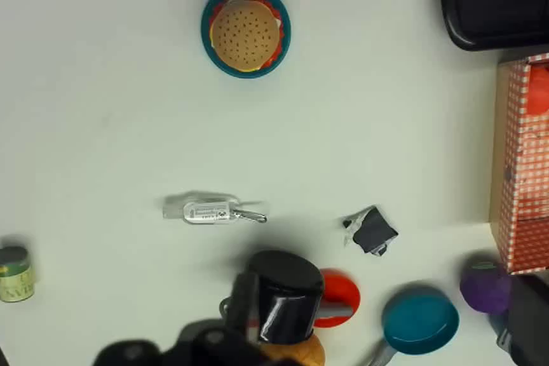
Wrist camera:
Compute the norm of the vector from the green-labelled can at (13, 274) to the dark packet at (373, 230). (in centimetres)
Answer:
My estimate is 47.6 centimetres.
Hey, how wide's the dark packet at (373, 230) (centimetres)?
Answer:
It measures about 5.7 centimetres.
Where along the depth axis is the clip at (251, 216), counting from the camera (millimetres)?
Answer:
Close to 630 millimetres.
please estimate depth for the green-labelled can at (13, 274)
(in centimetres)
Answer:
The depth is 59.3 centimetres.
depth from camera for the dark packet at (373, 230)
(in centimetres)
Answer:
It's about 65.1 centimetres away.
